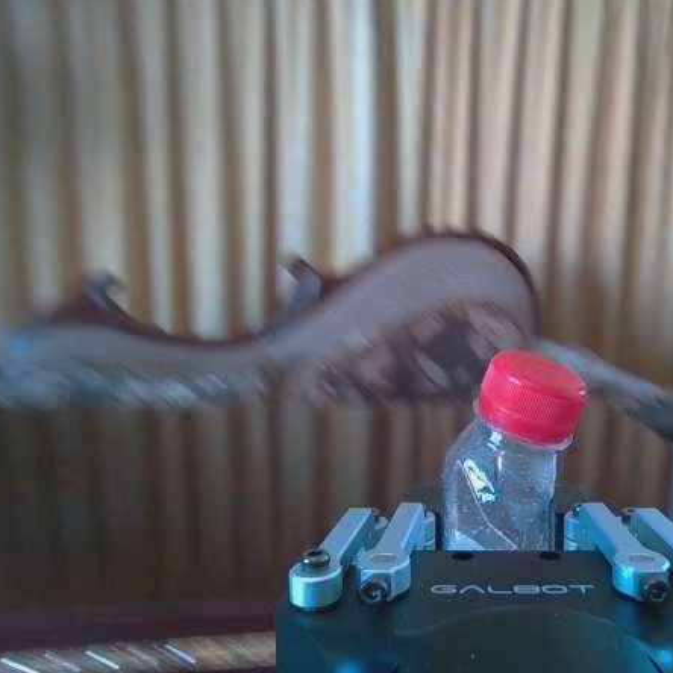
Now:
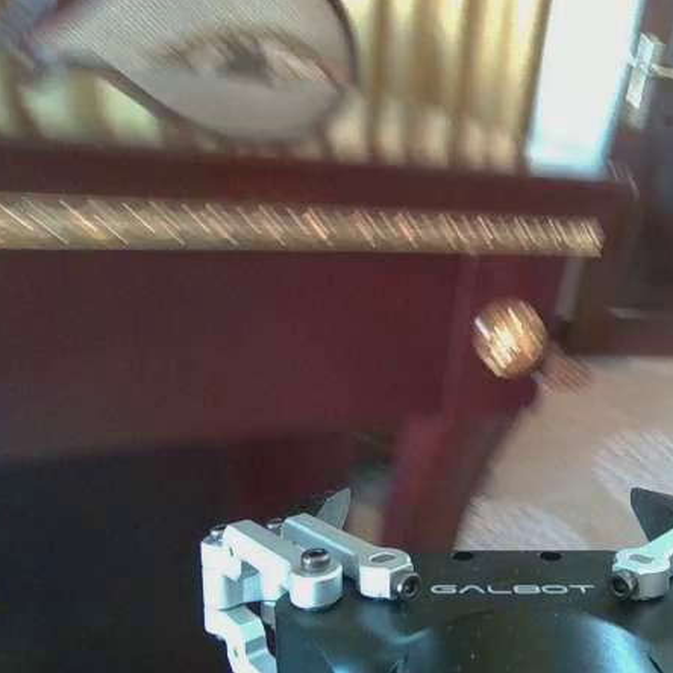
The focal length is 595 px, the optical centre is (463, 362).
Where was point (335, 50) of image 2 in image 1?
[523, 305]
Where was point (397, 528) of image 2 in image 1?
out of view
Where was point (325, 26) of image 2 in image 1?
[514, 285]
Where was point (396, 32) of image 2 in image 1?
[563, 271]
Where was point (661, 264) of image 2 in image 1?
out of view
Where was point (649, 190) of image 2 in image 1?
out of view
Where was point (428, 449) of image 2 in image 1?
out of view
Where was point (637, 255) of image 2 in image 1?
out of view
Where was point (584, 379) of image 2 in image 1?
out of view
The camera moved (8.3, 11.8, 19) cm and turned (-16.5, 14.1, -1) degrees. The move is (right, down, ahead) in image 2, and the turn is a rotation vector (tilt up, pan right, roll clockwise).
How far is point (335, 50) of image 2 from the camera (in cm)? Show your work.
Same point in image 1: (523, 305)
Lens distortion: small
Corrected for the turn = (523, 305) rotated by (16.5, -14.1, 1) degrees = (376, 120)
Disparity in y = 120 - 50 = 70 px
Pixels from centre = 120 - 362 = -242 px
Depth = (focal length * move down - pixels from centre * move ahead) / disparity = (595 * 11.8 - (-242) * 19) / 70 = (7021 - (-4598)) / 70 = 11619 / 70 = 166.0 cm
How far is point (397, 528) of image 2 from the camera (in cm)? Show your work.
Same point in image 1: out of view, so can't triangulate
Estimated depth: about 46.8 cm
